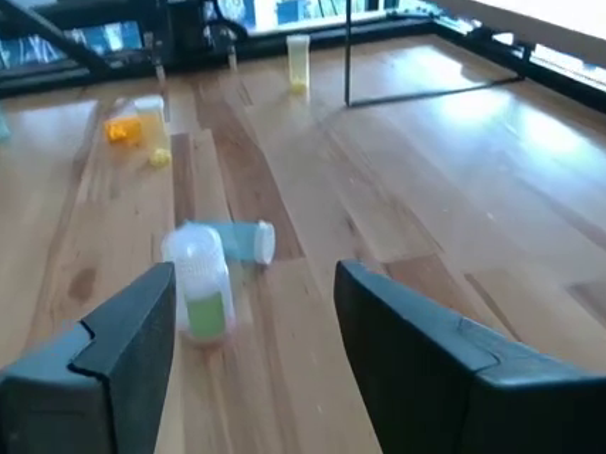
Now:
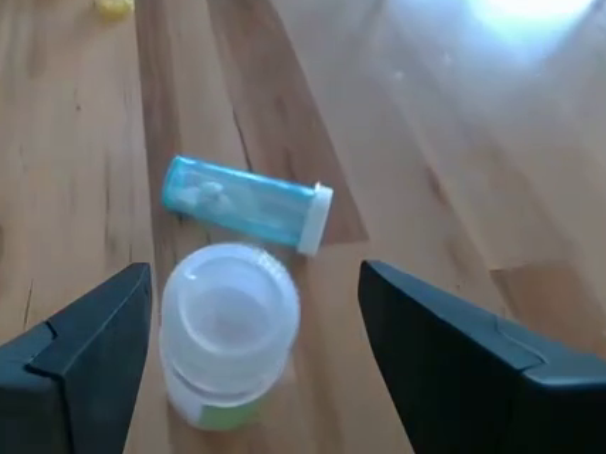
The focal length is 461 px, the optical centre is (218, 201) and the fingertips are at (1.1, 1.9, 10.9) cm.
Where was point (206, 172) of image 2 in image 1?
[205, 226]
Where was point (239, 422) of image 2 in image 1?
[216, 336]
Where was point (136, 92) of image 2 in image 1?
[171, 200]
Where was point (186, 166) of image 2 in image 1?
[194, 225]
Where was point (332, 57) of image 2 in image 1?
[293, 167]
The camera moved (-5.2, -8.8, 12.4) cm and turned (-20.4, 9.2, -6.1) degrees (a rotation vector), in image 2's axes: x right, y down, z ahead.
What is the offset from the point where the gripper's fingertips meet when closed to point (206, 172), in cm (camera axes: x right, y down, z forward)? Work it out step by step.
Match in image 1: (205, 226)
Lens distortion: small
Corrected for the turn = (205, 226) rotated by (20.4, -9.2, 6.1) degrees = (133, 50)
Shift in y = 50 - 172 = -122 px
Pixels from centre = 50 - 201 = -151 px
Depth = (focal length * move down - pixels from centre * move ahead) / shift = (461 * (-8.8) - (-151) * 12.4) / (-122) = (-4056.8 - (-1872.4)) / (-122) = -2184.4 / (-122) = 17.9 cm
Right of the camera = (x - centre x) * depth / focal length = (206 - 218) * 17.9 / 461 = -0.5 cm
Down from the camera = (y - centre y) * depth / focal length = (172 - 201) * 17.9 / 461 = -1.1 cm
Offset = (right, down, depth) - fingertips = (-0.5, -1.1, 17.9) - (1.1, 1.9, 10.9) = (-1.6, -3.0, 7.0) cm
Between the fingers? no
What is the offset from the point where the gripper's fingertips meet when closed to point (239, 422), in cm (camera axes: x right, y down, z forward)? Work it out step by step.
Match in image 1: (216, 336)
Lens distortion: small
Corrected for the turn = (216, 336) rotated by (20.4, -9.2, 6.1) degrees = (137, 164)
Shift in y = 164 - 422 = -258 px
Pixels from centre = 164 - 201 = -37 px
Depth = (focal length * move down - pixels from centre * move ahead) / shift = (461 * (-8.8) - (-37) * 12.4) / (-258) = (-4056.8 - (-458.8)) / (-258) = -3598 / (-258) = 13.9 cm
Right of the camera = (x - centre x) * depth / focal length = (239 - 218) * 13.9 / 461 = 0.6 cm
Down from the camera = (y - centre y) * depth / focal length = (422 - 201) * 13.9 / 461 = 6.7 cm
Offset = (right, down, depth) - fingertips = (0.6, 6.7, 13.9) - (1.1, 1.9, 10.9) = (-0.5, 4.8, 3.0) cm
Between the fingers? no
